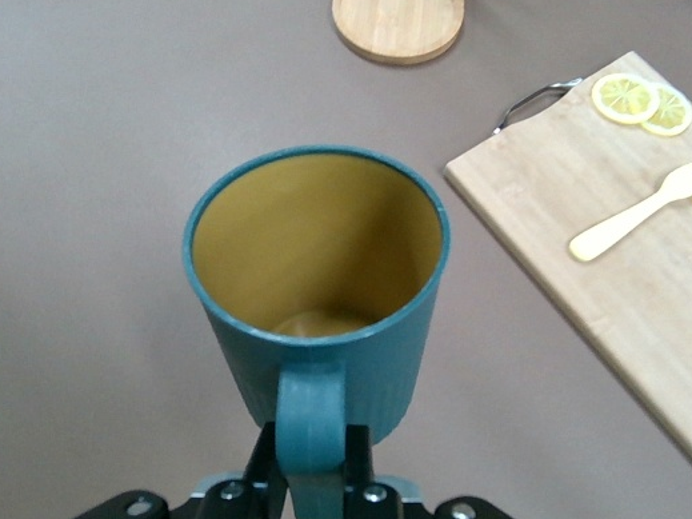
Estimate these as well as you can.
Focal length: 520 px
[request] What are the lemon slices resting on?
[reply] The lemon slices are on the wooden cutting board.
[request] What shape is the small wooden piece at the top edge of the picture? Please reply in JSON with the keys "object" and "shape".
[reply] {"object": "small wooden piece", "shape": "round"}
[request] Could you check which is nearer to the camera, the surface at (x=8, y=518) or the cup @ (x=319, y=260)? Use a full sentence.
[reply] Between the surface at (x=8, y=518) and the cup @ (x=319, y=260), the one that comes first in depth is the cup @ (x=319, y=260).
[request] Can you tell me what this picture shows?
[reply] A black gripper is at the handle of a blue mug with a yellowish inside, on a grey surface with a round wooden piece and a cutting board holding lemon slices and a pale utensil.
